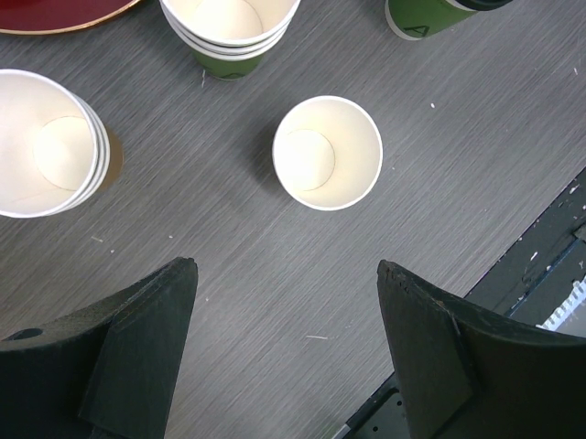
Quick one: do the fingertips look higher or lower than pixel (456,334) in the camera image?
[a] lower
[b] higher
b
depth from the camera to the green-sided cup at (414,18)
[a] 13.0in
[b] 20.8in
a
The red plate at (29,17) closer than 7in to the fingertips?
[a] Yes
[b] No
b
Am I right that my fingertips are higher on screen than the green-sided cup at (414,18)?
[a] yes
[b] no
b
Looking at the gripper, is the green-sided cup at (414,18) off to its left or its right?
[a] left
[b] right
b
